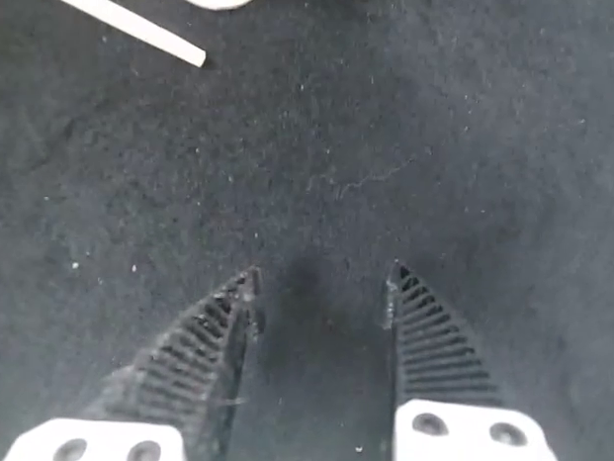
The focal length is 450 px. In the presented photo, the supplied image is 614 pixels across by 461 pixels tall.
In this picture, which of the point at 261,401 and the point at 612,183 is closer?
the point at 261,401

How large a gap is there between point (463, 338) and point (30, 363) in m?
0.119

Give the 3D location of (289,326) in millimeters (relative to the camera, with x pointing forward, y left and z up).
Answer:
(155, 6, -33)

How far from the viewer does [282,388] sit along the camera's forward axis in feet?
0.499

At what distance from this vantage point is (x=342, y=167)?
0.160 metres

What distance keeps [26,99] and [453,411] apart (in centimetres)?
13.9

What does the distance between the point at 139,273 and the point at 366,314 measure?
78mm

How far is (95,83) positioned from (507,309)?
164 mm

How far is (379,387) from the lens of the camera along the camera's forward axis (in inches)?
6.33

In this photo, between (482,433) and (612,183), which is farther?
(612,183)

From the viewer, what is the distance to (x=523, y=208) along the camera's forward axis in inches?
6.92

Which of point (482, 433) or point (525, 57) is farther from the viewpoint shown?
point (525, 57)

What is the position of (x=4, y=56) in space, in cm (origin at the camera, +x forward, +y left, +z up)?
(13.0, 8.9, 5.1)

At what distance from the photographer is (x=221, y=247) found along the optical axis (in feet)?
0.481

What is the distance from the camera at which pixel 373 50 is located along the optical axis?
0.161 metres

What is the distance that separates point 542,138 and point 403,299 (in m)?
0.106

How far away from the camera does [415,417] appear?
0.079m

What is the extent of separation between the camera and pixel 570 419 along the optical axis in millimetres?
178

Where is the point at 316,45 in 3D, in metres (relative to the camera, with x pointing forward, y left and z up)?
(0.155, -0.003, 0.064)

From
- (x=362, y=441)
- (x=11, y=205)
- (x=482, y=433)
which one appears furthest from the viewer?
(x=362, y=441)

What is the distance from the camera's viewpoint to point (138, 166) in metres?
0.139

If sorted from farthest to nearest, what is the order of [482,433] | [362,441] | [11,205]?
[362,441] > [11,205] > [482,433]

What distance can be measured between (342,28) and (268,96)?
3.7 cm
